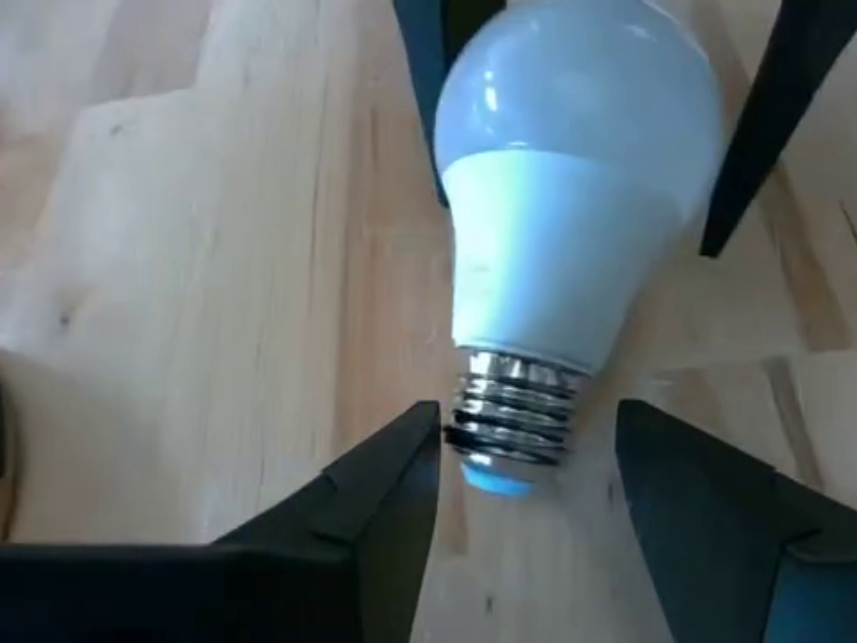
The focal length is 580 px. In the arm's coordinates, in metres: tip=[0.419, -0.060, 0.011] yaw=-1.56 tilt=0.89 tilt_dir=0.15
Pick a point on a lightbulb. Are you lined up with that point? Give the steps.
Lightbulb: pixel (581, 106)
Going straight down, the gripper lands at: (537, 427)
Offset right in the picture ≈ 0.012 m
Offset up in the picture ≈ 0.043 m
Picture right, in the arm's axes = (cos(yaw), sin(yaw)) = (cos(-1.56), sin(-1.56)) = (0.011, -1.000)
Picture up, in the arm's axes = (-sin(yaw), cos(yaw)) = (1.000, 0.011)
Move = offset right × picture right + offset up × picture up = 0.012 × (0.011, -1.000) + 0.043 × (1.000, 0.011) = (0.043, -0.012) m
New position = tip + move = (0.419, -0.060) + (0.043, -0.012) = (0.462, -0.072) m
Length of the move = √(0.043² + (-0.012)²) = 0.045 m
Lined up (within 0.02 m)? 0.045 ≥ 0.02, so no
